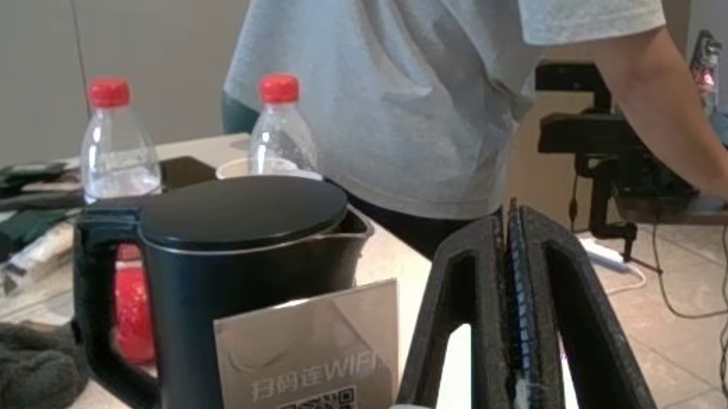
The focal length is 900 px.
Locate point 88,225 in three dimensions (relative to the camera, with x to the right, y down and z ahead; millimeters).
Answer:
(-164, 14, 555)

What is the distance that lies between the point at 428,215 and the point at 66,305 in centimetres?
52.6

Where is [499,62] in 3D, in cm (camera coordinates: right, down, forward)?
(17.3, -17.8, 115.0)

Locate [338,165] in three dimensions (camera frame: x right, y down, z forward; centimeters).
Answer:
(-3.1, -5.0, 123.1)

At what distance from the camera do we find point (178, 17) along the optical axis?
2.278m

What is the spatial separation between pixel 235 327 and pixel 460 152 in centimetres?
76.3

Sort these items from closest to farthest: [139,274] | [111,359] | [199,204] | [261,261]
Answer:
[261,261] < [199,204] < [111,359] < [139,274]

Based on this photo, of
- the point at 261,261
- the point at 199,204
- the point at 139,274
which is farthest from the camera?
the point at 139,274

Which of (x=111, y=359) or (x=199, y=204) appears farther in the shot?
(x=111, y=359)

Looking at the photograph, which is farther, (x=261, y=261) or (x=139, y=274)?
(x=139, y=274)

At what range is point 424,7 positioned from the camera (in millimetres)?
1123

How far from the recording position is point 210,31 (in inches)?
91.56

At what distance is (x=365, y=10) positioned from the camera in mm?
1156

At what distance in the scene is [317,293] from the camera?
19.40 inches

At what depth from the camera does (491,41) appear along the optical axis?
44.46 inches

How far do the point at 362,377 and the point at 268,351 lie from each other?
0.199ft

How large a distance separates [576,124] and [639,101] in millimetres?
248

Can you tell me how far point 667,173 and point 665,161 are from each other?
0.396ft

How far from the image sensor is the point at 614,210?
130.0 cm

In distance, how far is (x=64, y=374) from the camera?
0.696 metres

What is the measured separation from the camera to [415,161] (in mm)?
1181

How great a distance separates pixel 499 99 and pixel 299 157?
1.576ft
